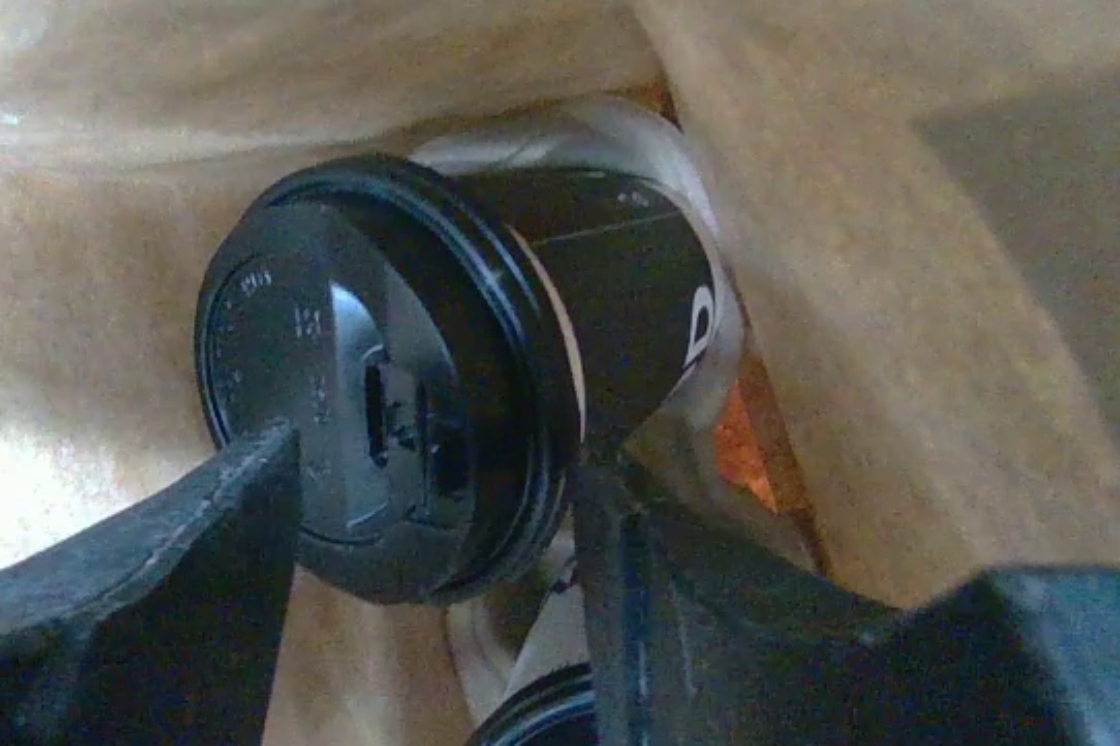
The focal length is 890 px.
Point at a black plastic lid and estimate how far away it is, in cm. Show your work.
Pixel: (379, 337)
Edges: (295, 176), (482, 588)
Size in pixels = sqrt((482 - 295)**2 + (588 - 176)**2) = 452 px
True size ~ 7.6 cm
Depth = focal length * true size / size in pixels = 890 * 7.6 / 452 = 15.0 cm
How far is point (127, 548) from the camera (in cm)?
9.1
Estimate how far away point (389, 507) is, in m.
0.148
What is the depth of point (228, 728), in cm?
10.7
